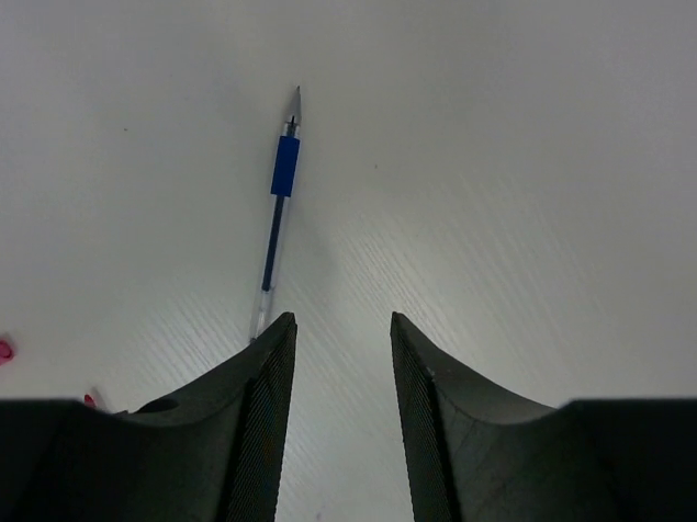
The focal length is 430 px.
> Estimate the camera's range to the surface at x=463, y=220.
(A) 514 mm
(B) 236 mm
(B)
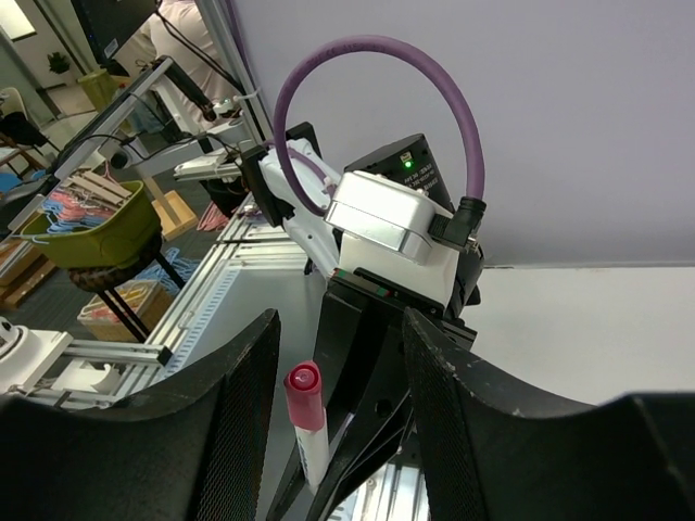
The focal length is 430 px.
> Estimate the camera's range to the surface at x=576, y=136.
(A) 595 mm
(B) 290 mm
(A)
